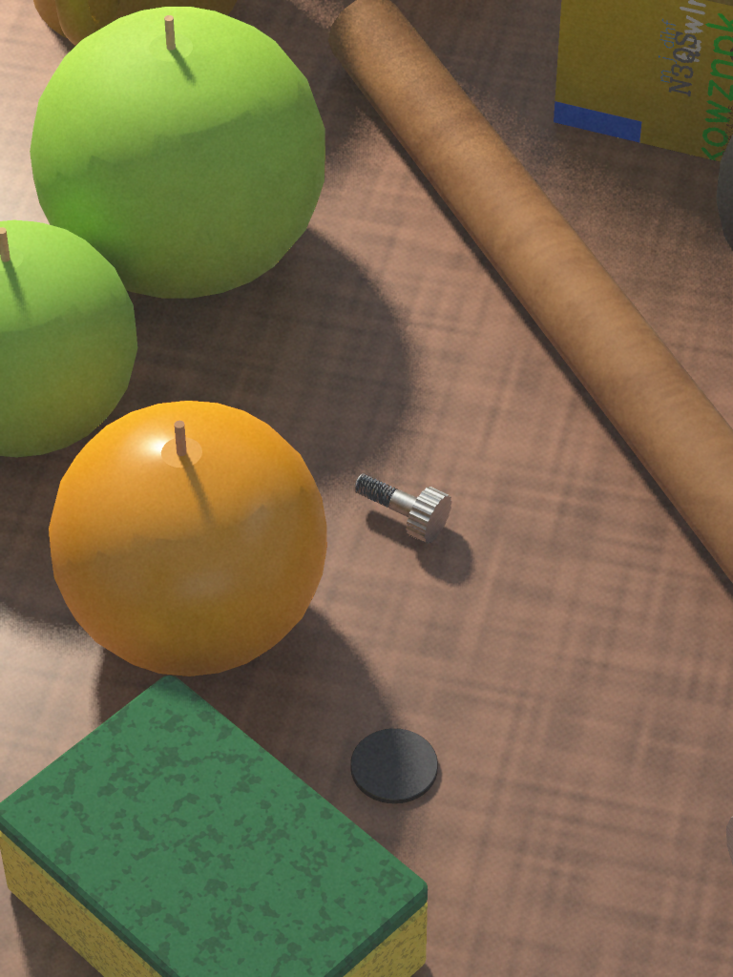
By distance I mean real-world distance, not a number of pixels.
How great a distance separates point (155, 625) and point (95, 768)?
0.041m

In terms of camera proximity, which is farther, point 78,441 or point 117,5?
point 117,5

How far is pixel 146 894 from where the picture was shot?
23.77 inches

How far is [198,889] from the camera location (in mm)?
605

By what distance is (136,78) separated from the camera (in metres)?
0.726

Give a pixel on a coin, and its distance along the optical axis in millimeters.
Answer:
[394,765], 665 millimeters

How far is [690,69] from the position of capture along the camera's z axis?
2.603 ft

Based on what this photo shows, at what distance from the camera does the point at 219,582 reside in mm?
643

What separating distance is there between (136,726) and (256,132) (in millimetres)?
182

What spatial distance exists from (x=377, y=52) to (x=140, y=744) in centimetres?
27.3

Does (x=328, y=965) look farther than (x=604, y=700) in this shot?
No

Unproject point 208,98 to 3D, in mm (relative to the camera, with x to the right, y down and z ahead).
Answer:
(-43, -106, 724)

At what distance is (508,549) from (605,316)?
7.3cm

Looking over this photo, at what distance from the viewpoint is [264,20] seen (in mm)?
862

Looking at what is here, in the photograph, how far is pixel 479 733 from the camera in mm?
674

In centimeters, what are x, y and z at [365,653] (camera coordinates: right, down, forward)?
(0.0, 4.3, 69.2)

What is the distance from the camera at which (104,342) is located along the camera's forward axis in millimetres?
705
